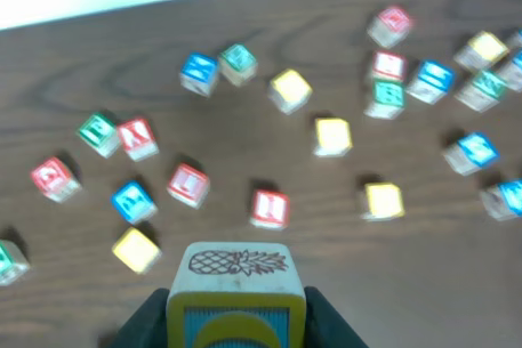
Prompt: Is the block @ (136, 250) over 7 centimeters wide?
Response: no

Prompt: Given the blue-lettered wooden cube @ (238, 307), is the block @ (136, 250) left or right of it in the image?
Response: left

Prompt: Would a robot that picked up the blue-lettered wooden cube @ (238, 307) and carried it to the block @ (136, 250) need to move it farther from the camera or closer to the camera?
Response: farther

